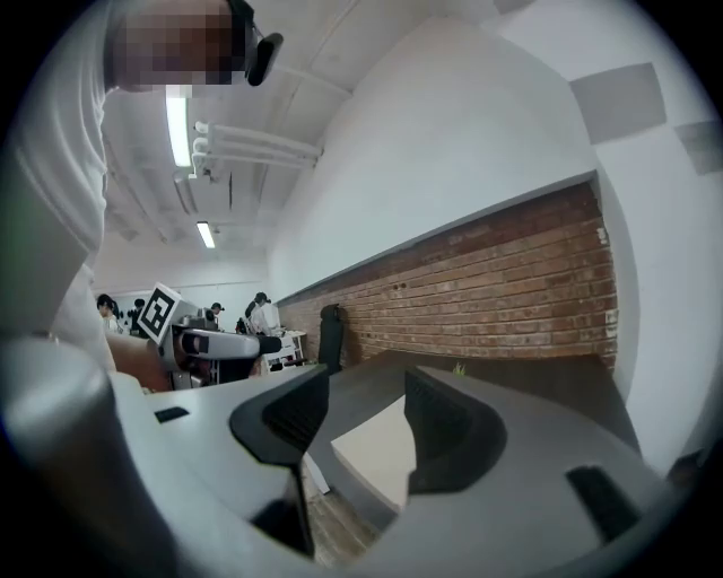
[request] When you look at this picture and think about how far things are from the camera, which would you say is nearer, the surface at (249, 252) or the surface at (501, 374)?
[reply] the surface at (501, 374)
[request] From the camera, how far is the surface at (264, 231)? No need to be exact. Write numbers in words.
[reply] three hundred seventy-nine centimetres
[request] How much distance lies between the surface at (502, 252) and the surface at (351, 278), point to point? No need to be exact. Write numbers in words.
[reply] one hundred twenty centimetres
